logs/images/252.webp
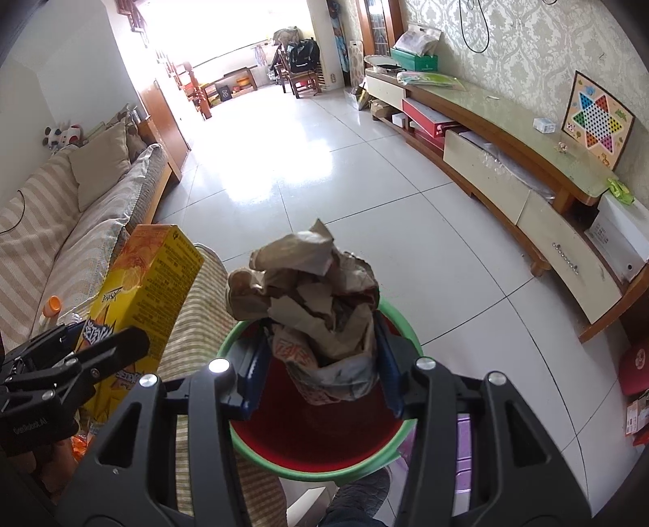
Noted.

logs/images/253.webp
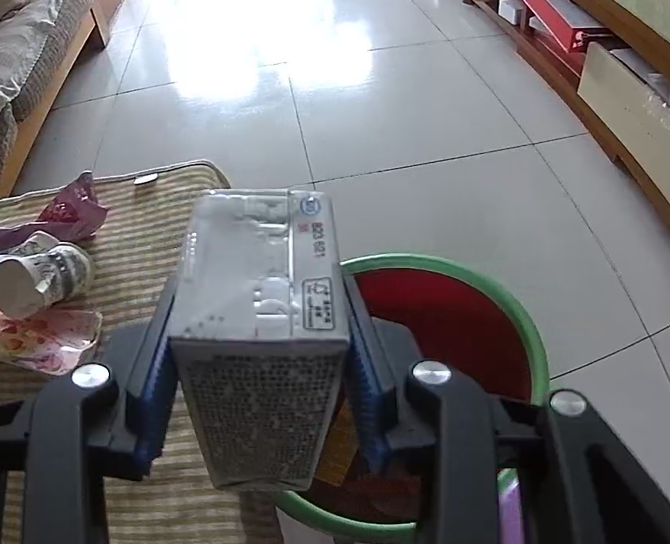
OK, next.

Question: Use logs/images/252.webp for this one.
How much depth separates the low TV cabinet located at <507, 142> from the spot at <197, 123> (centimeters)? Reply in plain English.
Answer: The gap is 195.7 centimeters.

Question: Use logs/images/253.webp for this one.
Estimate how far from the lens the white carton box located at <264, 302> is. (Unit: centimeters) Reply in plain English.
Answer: 9.8 centimeters from the camera.

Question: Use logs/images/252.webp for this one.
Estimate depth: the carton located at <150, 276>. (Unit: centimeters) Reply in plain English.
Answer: Depth: 11.7 centimeters.

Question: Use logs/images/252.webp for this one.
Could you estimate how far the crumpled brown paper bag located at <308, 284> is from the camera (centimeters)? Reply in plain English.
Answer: Roughly 9.1 centimeters.

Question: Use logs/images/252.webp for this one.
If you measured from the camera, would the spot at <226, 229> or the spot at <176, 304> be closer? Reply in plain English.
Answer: The spot at <176, 304> is closer to the camera.

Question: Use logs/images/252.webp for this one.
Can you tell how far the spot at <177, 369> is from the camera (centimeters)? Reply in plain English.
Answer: Depth: 25.3 centimeters.

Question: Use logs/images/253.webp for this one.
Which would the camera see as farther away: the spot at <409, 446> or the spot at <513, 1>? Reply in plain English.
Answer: The spot at <513, 1> is farther.

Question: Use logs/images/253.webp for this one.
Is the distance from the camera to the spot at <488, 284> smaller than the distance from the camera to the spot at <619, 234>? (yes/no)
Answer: Yes.

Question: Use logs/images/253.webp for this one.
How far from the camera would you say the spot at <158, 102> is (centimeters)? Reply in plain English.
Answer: 133.3 centimeters or so.

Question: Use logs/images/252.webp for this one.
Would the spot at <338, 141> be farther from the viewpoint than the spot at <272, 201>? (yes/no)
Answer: Yes.

